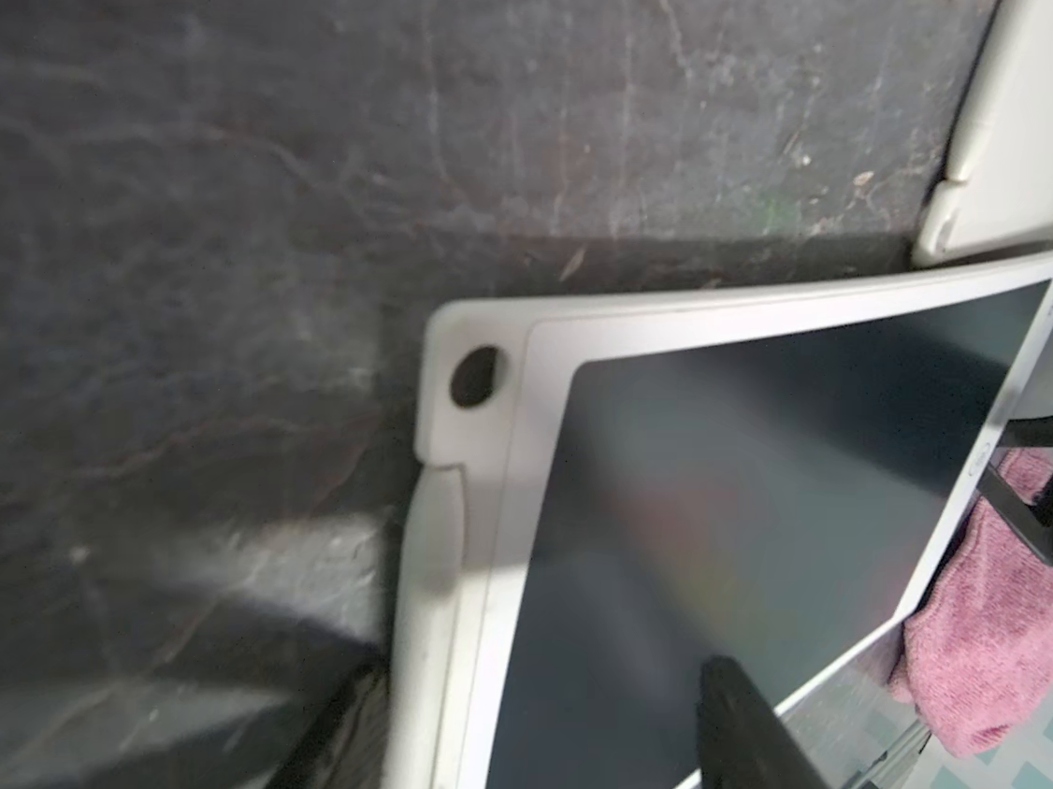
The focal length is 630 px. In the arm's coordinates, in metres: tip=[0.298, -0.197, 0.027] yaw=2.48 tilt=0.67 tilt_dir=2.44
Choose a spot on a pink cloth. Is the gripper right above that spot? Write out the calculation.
Pink cloth: pixel (991, 633)
Spot straight below the gripper: (492, 656)
Error right in the image: about 0.290 m
Error up in the image: about -0.191 m (measured in the arm's xy plane; from this camera angle, the point appears above the landing spot)
Image right, in the arm's axes = (cos(yaw), sin(yaw)) = (cos(2.48), sin(2.48)) = (-0.789, 0.614)
Image up, in the arm's axes = (-sin(yaw), cos(yaw)) = (-0.614, -0.789)
Move = error right * image right + error up * image up = 0.290 * (-0.789, 0.614) + (-0.191) * (-0.614, -0.789) = (-0.112, 0.329) m
Target = tip + move = (0.298, -0.197) + (-0.112, 0.329) = (0.186, 0.132) m
Distance to move = sqrt((-0.112)^2 + 0.329^2) = 0.348 m
Lined up (within 0.02 m)? 0.348 >= 0.02, so no
